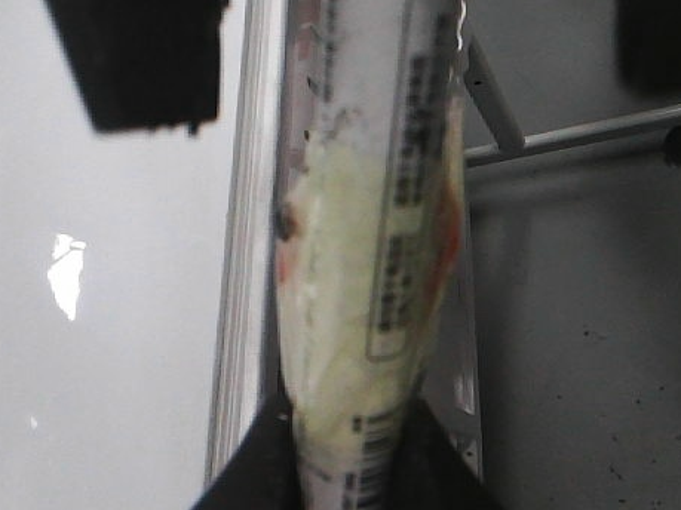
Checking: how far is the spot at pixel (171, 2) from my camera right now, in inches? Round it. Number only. 3
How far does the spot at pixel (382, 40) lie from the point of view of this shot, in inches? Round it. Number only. 3
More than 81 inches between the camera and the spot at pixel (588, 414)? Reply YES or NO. NO
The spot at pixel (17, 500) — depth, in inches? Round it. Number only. 9
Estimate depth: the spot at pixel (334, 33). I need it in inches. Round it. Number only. 3
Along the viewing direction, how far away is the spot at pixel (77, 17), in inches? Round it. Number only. 3
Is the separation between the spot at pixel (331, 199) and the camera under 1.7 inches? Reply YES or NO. NO
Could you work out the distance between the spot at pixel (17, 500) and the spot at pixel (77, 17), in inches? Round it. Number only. 8
